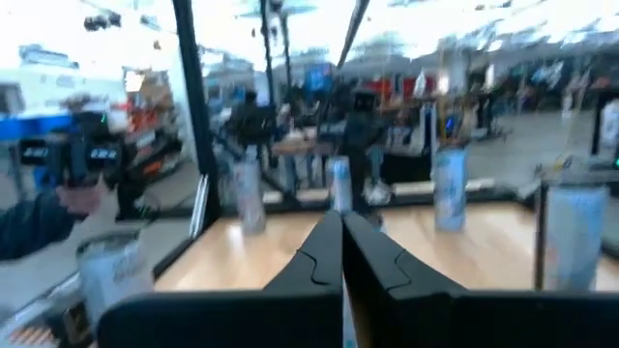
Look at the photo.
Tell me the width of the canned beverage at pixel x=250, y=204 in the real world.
5.4 centimetres wide.
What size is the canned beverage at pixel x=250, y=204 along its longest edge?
around 15.4 centimetres
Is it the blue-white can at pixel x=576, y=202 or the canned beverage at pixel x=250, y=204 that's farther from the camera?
the canned beverage
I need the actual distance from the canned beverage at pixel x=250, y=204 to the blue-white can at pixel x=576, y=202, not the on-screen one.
Looks like 54.2 centimetres.
